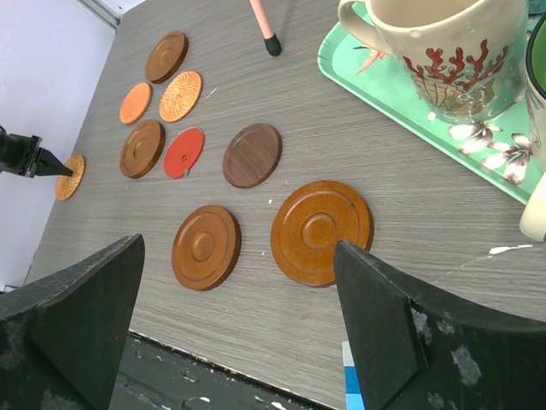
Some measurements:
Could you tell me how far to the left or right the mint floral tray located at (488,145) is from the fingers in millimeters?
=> 209 millimetres to the right
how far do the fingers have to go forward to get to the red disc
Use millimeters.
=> 354 millimetres
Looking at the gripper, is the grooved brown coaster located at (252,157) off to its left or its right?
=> right
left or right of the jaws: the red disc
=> left
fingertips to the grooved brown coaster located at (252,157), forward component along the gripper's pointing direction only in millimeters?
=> 264 millimetres
